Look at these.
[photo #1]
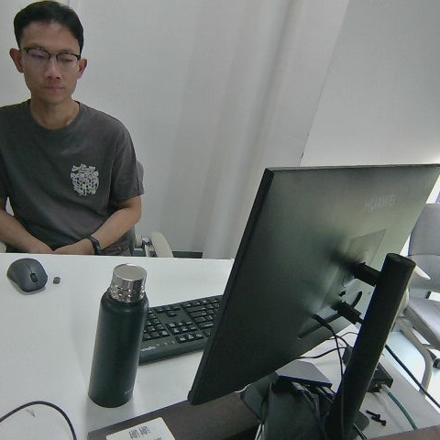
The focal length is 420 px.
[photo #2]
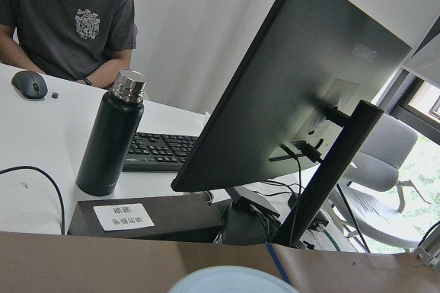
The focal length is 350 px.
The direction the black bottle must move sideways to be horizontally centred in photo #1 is right.
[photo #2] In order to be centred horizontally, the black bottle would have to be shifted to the right.
